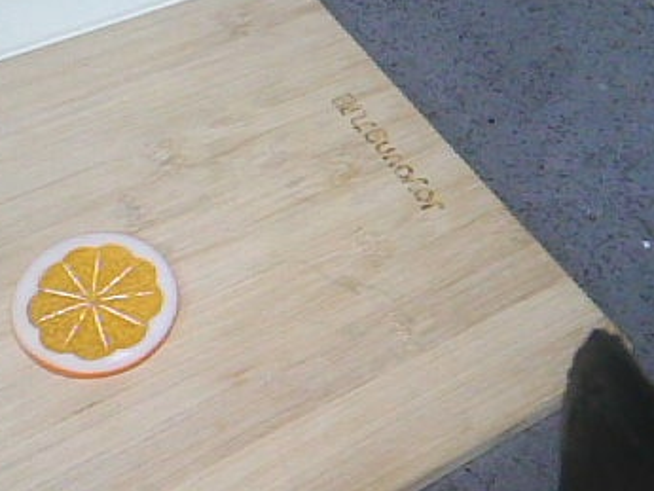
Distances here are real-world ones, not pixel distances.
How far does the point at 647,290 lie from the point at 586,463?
278 mm

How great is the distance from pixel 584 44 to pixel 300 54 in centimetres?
13.8

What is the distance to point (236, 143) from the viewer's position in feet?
1.228

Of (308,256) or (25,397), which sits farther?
(308,256)

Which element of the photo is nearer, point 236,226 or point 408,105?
point 236,226

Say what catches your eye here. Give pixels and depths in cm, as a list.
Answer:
- orange slice (93, 302): 32.0 cm
- wooden cutting board (294, 359): 31.9 cm

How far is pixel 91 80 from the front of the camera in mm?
388

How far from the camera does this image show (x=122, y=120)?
37.6 cm

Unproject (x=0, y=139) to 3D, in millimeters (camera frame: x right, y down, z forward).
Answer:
(-130, -42, 364)

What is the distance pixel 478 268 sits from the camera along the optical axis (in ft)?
1.135

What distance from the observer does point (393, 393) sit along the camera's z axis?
314 millimetres

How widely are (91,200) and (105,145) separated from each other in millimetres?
29

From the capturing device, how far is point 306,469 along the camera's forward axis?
296mm

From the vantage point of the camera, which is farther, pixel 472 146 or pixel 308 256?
pixel 472 146

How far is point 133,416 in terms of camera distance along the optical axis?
30.1 centimetres

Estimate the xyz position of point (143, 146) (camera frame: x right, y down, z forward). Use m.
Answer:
(-0.074, -0.040, 0.369)

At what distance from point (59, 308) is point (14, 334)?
0.057 feet

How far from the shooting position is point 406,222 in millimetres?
356
